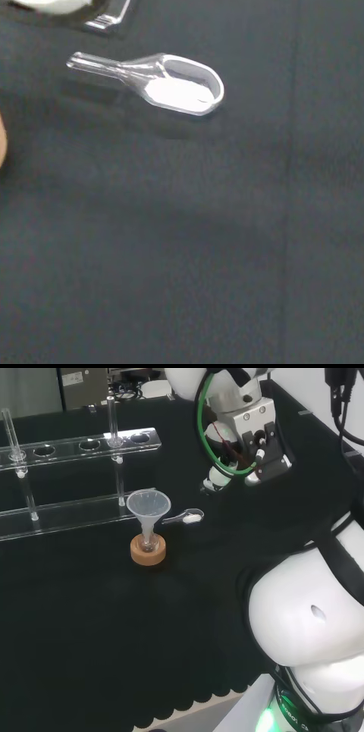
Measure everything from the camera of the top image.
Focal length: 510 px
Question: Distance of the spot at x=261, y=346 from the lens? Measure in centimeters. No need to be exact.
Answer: It's 28 centimeters away.

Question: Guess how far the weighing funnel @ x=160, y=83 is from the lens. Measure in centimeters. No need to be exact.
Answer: Its depth is about 35 centimeters.

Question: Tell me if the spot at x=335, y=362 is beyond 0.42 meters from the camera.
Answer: no

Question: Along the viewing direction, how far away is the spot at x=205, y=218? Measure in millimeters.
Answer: 316 millimeters, roughly.

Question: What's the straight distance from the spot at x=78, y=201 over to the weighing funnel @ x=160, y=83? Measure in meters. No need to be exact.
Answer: 0.10 meters

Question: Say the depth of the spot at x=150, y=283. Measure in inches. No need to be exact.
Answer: 11 inches.

